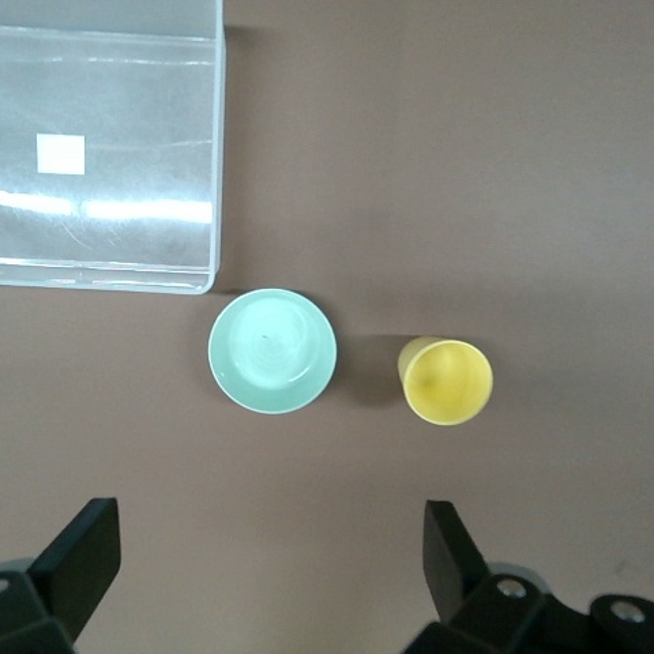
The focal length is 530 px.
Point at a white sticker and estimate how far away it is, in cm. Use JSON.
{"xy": [59, 150], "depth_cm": 49.8}
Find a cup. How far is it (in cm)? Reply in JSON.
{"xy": [446, 375], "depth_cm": 52.6}
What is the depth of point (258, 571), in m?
0.57
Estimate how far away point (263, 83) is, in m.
0.49
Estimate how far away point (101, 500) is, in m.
0.15
